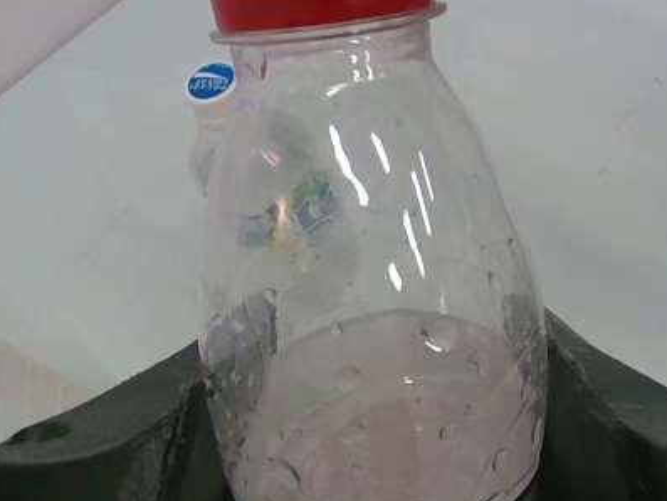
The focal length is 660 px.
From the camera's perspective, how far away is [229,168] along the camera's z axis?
0.314ft

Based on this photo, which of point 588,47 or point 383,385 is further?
point 588,47

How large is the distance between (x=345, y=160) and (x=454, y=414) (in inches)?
1.47

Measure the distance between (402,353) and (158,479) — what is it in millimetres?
33

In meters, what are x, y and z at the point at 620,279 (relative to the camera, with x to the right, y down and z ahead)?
(0.198, 0.020, 0.434)

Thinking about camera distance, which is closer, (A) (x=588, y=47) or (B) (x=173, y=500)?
(B) (x=173, y=500)

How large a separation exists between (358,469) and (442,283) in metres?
0.027

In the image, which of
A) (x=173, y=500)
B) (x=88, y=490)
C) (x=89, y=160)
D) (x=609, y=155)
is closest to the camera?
(x=88, y=490)

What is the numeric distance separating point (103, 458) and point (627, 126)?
1.672ft

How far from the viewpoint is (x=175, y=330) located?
1.623 ft

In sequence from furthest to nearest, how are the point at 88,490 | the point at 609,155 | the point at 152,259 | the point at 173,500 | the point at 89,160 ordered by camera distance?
the point at 89,160 > the point at 152,259 > the point at 609,155 > the point at 173,500 > the point at 88,490

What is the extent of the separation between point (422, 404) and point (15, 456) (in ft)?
0.154

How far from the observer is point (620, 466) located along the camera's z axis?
0.234 feet

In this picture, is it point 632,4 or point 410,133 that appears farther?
point 632,4

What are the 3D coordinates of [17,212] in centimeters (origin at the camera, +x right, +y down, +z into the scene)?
(-26.9, -3.3, 59.1)

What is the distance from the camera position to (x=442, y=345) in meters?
0.088

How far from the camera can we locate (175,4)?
2.279ft

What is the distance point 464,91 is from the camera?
54.8cm

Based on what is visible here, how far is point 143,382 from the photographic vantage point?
100 mm

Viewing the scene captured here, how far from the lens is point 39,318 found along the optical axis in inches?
20.78

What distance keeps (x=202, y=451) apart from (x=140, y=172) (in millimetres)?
517

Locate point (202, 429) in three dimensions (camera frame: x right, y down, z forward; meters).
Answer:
(-0.018, 0.025, 0.097)

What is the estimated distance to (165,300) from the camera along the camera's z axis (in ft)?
1.675
